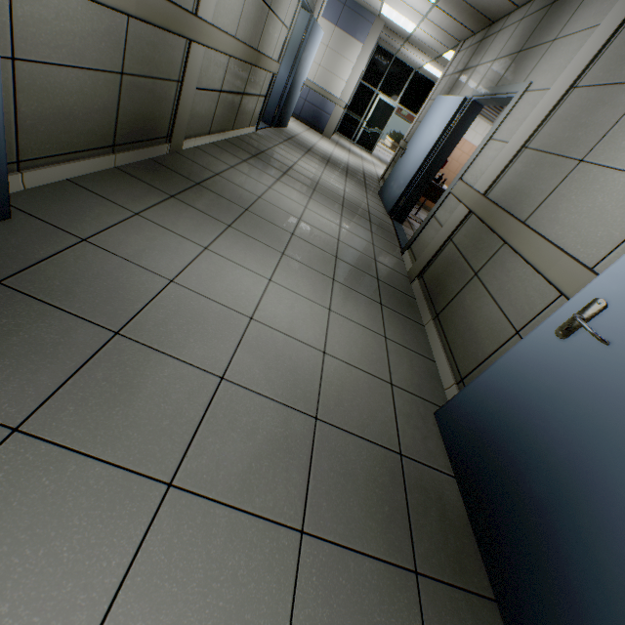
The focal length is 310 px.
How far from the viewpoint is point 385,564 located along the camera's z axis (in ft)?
3.90

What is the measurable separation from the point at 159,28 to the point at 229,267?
1746mm

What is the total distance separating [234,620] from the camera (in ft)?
2.91

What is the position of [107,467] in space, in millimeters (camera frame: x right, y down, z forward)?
(-662, 501, 1012)

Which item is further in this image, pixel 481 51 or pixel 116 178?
pixel 481 51

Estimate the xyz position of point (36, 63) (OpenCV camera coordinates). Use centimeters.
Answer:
(-137, -124, 155)

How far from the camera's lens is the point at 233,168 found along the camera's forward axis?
378 cm

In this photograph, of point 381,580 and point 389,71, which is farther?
point 389,71

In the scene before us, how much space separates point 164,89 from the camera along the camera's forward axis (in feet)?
8.70

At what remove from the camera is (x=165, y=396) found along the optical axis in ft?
4.18

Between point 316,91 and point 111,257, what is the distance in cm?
1065

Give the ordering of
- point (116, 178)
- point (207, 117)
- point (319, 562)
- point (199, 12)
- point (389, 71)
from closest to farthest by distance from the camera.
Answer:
point (319, 562), point (116, 178), point (199, 12), point (207, 117), point (389, 71)

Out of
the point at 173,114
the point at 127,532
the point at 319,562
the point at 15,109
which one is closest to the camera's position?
the point at 127,532

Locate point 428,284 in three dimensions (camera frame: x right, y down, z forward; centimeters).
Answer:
(123, -30, 331)

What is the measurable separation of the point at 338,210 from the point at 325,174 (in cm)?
191

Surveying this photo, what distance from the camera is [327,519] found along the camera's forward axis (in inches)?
47.9

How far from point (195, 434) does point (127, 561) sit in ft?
1.36

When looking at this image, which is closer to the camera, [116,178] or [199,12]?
[116,178]

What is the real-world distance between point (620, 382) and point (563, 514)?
1.75 feet

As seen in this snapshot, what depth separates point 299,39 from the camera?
609 cm

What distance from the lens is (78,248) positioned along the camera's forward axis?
1.65 m

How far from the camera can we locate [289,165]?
5.21 meters

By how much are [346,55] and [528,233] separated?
10178 mm
